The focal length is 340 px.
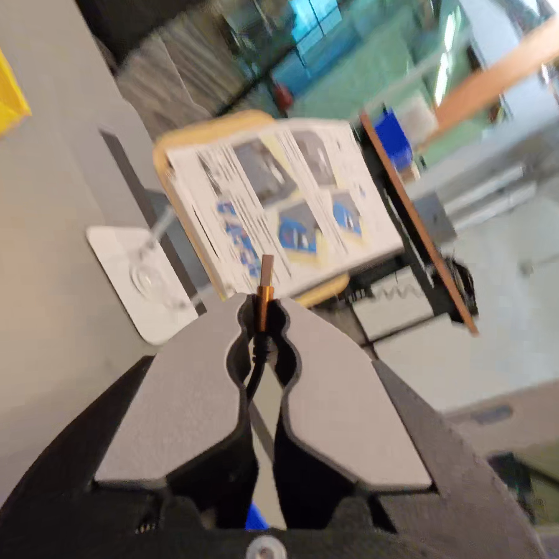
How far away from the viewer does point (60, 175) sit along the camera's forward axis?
583 millimetres

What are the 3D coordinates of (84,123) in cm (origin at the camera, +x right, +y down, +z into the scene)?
(-39.4, -30.4, 71.2)

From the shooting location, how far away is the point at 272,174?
0.604 m

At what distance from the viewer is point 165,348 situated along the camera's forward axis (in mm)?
93

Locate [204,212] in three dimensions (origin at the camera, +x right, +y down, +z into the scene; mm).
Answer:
(-119, -98, 540)

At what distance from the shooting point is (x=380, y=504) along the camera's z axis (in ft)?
0.184

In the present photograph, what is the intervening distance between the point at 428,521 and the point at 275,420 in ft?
2.441

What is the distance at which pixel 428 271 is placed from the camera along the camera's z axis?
179.0cm

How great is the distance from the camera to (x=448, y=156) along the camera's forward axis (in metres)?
3.859

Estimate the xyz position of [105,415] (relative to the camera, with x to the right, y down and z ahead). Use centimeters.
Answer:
(-3.9, 3.1, 7.0)

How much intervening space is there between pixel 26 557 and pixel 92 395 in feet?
1.452

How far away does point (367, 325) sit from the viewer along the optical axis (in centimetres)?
481.7

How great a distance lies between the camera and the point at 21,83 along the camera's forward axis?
0.620 metres

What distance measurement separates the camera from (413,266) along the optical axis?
1.759m
